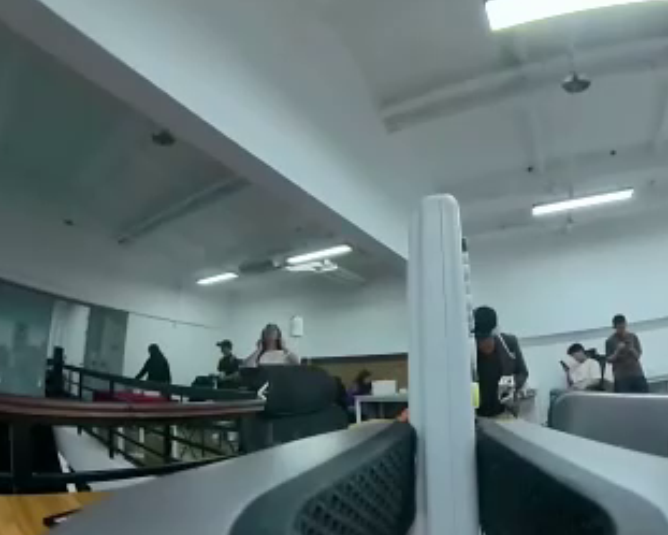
Question: Could you tell me how far apart the point at (477,16) and the point at (144,228) really are?
Answer: 5.51 meters

Question: How far away does the point at (144,228) sit from the point where this was shot?
Answer: 5.39 meters

Question: Give me the direct distance from the point at (162,368) to the point at (192,304).
Answer: 1.37 meters

Question: Guess how far the point at (192,304) is from the lens.
Answer: 6.78 meters

Question: Given 3 meters, is the point at (162,368) nearer the camera than that?
Answer: No

Question: Which has the larger depth value, the point at (477,16) or the point at (542,288)?
Answer: The point at (542,288)

Question: Tell me how far into the scene the point at (557,192) sits, measured from the camera.
Answer: 3.73 meters

